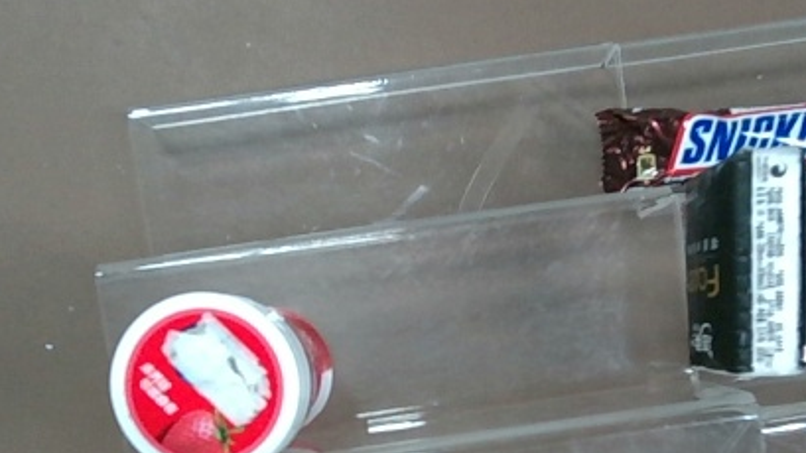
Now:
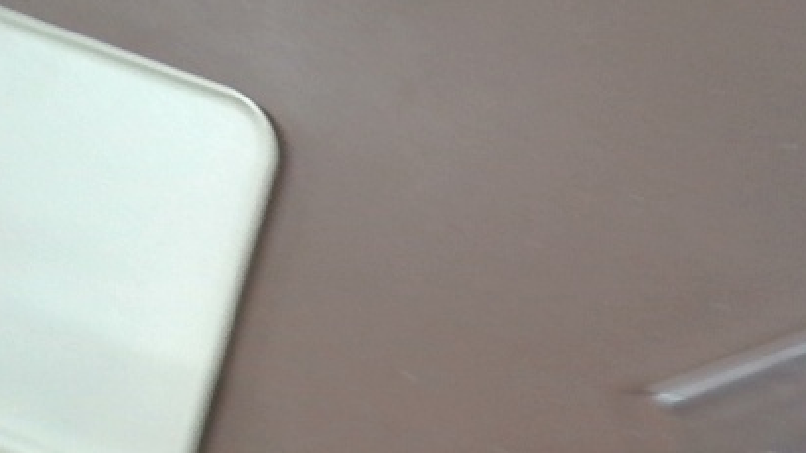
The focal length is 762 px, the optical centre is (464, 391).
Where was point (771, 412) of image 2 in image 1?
[280, 178]
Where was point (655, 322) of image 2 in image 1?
[169, 41]
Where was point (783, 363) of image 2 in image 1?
[303, 123]
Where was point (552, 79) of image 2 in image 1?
out of view
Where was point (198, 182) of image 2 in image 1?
out of view
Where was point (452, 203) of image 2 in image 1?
out of view
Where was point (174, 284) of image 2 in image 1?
out of view
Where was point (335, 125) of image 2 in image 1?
out of view
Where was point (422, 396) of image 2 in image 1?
out of view
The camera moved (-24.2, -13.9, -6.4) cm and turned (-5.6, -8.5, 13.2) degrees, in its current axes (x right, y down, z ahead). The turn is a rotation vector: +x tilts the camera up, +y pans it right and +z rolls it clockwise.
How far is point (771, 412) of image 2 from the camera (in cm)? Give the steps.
Match in image 1: (280, 178)
Lens distortion: small
With the camera's turn undone = (280, 178) rotated by (5.6, 8.5, -13.2) degrees = (340, 139)
Parallax in x = 340 - 771 = -431 px
Pixels from centre = 340 - 464 = -124 px
Depth = (focal length * move right - pixels from centre * move ahead) / parallax = (762 * (-24.2) - (-124) * (-6.4)) / (-431) = (-18440.4 - 793.6) / (-431) = -19234 / (-431) = 44.6 cm
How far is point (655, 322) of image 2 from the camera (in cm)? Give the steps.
Match in image 1: (169, 41)
Lens distortion: small
With the camera's turn undone = (169, 41) rotated by (5.6, 8.5, -13.2) degrees = (203, 34)
Parallax in x = 203 - 655 = -452 px
Pixels from centre = 203 - 464 = -261 px
Depth = (focal length * move right - pixels from centre * move ahead) / parallax = (762 * (-24.2) - (-261) * (-6.4)) / (-452) = (-18440.4 - 1670.4) / (-452) = -20110.8 / (-452) = 44.5 cm
